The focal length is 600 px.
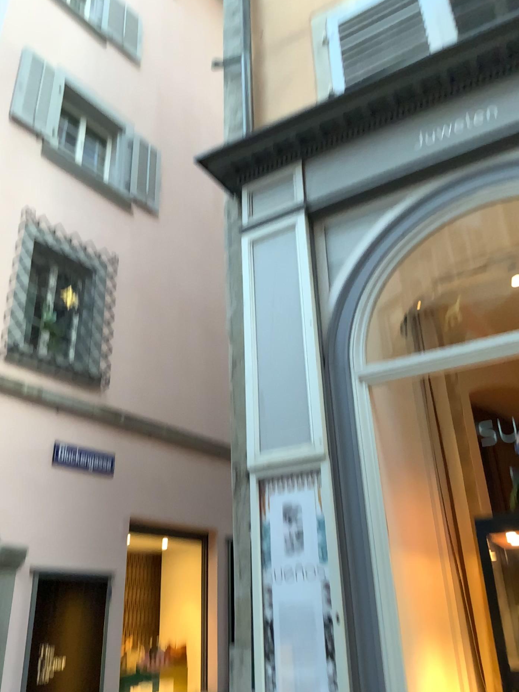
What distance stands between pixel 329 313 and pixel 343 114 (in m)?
1.38

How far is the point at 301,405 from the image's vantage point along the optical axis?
3.55m

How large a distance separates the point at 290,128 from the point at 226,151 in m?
0.51

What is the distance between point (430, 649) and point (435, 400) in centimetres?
154

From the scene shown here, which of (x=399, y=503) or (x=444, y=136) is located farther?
(x=444, y=136)

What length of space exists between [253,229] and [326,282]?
0.76m

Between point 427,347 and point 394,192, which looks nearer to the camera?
point 394,192

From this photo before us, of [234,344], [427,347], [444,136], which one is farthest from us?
[427,347]

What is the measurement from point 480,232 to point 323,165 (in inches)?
45.2

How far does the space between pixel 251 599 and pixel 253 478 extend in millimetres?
649

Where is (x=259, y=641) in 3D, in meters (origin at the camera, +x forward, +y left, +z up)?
(3.19, 0.00, -1.55)

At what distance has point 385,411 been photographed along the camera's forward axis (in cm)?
367

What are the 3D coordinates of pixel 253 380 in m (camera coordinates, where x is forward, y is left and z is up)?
(3.78, 0.03, -0.22)

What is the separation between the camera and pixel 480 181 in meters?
3.55

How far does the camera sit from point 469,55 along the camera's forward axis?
3.70 meters

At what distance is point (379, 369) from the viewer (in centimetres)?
347

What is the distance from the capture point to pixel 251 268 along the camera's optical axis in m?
4.13

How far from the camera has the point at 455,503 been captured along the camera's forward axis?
400 cm

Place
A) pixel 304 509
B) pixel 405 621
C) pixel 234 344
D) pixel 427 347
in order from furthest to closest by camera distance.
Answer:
pixel 427 347 > pixel 234 344 > pixel 304 509 > pixel 405 621

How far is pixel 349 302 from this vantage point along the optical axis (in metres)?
3.73

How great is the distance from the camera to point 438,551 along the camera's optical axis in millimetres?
3790

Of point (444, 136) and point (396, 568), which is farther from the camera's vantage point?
point (444, 136)

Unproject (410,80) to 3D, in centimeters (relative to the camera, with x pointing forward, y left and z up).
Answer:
(382, -97, 169)
